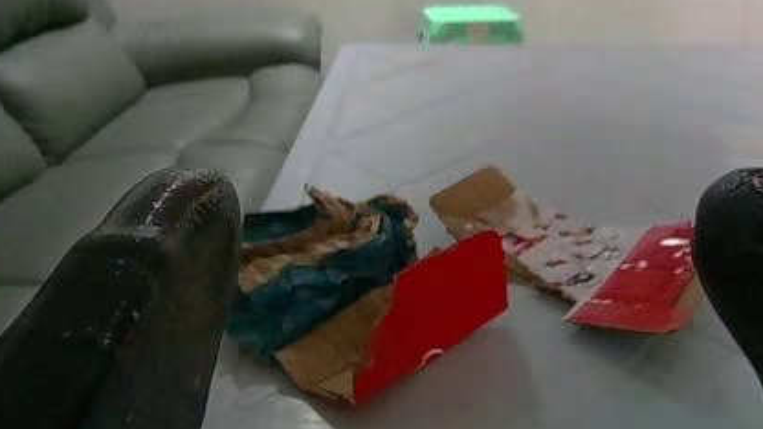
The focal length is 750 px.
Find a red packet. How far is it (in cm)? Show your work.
Pixel: (400, 327)
Opposite edges: (304, 389), (502, 260)
Apparent size = √((502 - 304)² + (389 - 260)²) = 236 px
True size ≈ 11.4 cm
Distance = focal length · true size / apparent size = 750 · 11.4 / 236 = 36.2 cm
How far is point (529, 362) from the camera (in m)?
0.361
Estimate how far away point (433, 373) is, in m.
0.353
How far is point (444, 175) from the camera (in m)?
0.592
